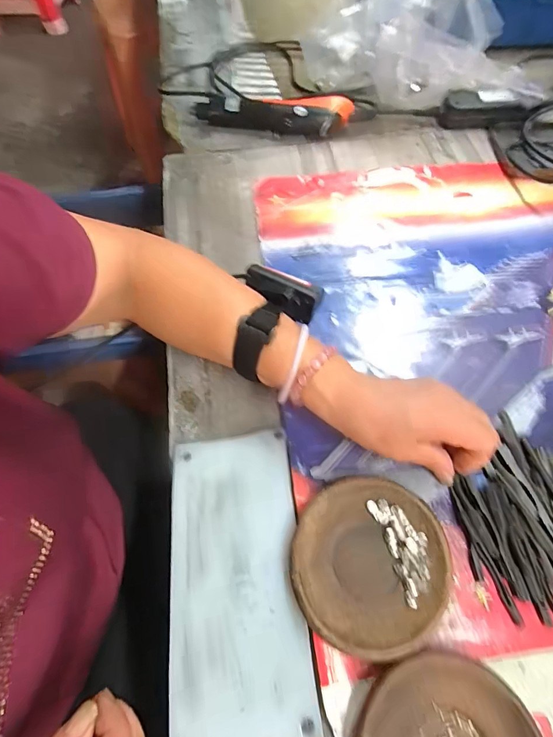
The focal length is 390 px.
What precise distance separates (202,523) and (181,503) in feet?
0.076

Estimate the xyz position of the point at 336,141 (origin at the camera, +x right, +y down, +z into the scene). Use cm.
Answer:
(8.0, -30.4, 51.9)

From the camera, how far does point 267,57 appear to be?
616mm

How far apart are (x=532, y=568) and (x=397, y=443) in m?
0.138

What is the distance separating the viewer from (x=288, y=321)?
31.5 cm

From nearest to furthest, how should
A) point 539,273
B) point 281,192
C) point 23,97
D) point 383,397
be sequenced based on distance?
point 383,397 < point 539,273 < point 281,192 < point 23,97

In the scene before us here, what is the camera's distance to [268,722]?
246mm

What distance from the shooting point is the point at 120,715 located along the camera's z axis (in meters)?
0.224

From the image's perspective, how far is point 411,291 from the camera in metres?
0.402

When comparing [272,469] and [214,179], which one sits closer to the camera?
[272,469]

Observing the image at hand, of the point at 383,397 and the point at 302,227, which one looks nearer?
the point at 383,397

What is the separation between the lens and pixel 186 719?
24.7 cm

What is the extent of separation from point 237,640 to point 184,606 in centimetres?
4.3

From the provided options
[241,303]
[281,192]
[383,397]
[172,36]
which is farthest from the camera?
[172,36]

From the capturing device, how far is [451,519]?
307 mm

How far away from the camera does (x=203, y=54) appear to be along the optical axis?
2.014 ft

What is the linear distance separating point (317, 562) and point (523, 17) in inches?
31.87

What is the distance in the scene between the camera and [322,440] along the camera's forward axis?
1.099ft

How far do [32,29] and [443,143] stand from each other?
8.036 ft

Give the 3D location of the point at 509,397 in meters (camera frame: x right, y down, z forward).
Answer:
(0.212, 0.026, 0.353)

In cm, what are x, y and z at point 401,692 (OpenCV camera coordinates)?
(8.0, 20.6, 24.9)

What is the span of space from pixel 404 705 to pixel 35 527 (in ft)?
0.847

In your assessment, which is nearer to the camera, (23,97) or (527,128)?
(527,128)
